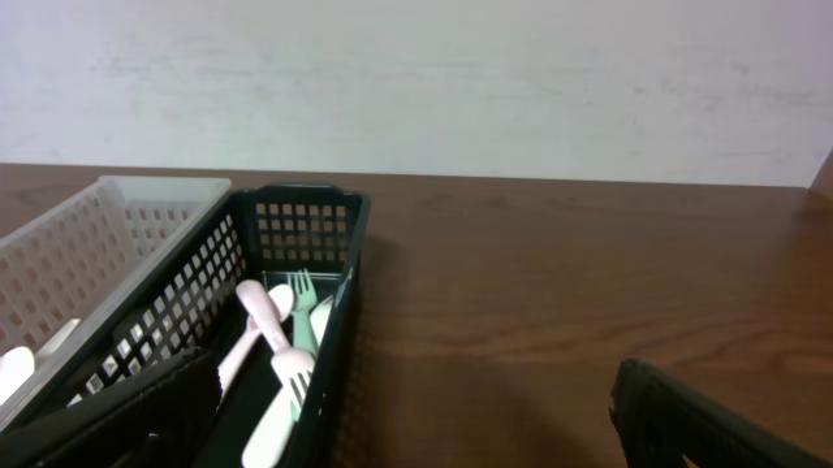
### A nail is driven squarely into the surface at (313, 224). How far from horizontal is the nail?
2°.

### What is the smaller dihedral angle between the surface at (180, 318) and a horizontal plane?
88°.

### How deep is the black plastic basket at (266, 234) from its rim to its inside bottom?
8.3 centimeters.

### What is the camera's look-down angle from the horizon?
31°.

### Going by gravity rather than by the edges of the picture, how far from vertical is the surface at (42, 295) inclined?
3°.

